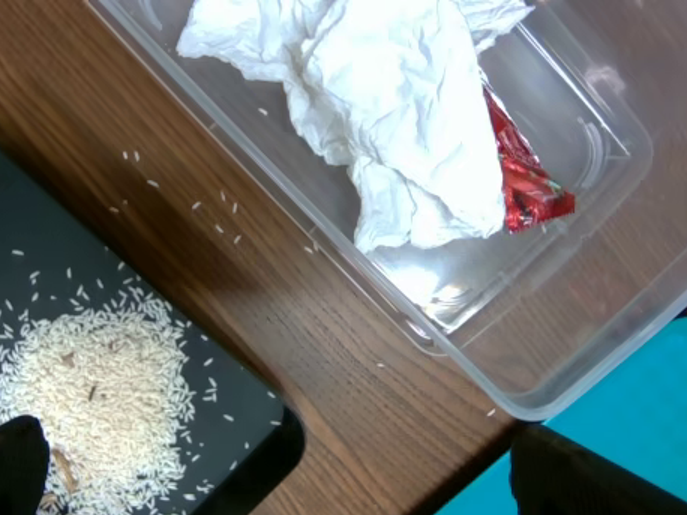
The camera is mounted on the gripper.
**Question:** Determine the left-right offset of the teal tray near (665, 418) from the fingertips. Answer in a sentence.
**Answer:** With respect to the gripper tips, the lateral displacement of the teal tray near (665, 418) is 259 millimeters to the right.

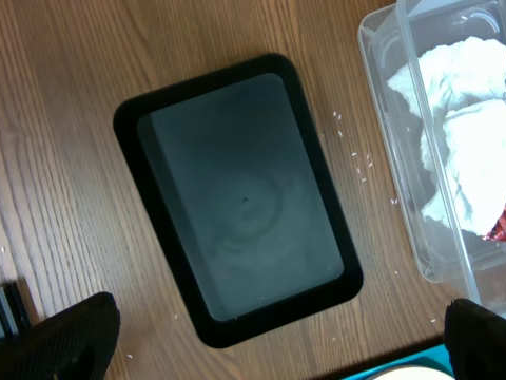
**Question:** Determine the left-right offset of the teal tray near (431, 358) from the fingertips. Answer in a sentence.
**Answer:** With respect to the gripper tips, the lateral displacement of the teal tray near (431, 358) is 187 millimeters to the right.

